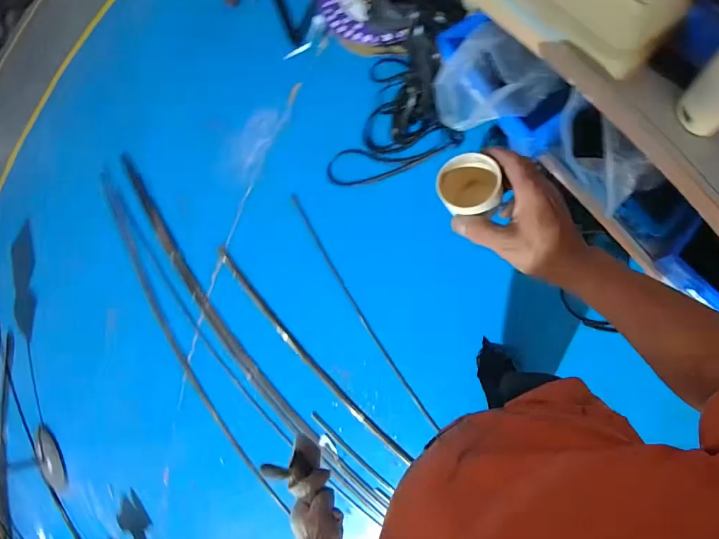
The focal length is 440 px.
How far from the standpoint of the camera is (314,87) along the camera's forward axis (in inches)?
56.50

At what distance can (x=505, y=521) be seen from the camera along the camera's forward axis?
0.217 meters

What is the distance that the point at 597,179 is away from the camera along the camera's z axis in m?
0.714

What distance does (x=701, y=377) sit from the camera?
287 millimetres

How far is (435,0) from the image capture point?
994 mm

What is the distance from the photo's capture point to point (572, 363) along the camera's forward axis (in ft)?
3.721

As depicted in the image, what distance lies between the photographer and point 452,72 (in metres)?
0.846

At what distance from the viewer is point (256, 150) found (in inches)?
59.53

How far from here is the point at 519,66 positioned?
77.2 cm
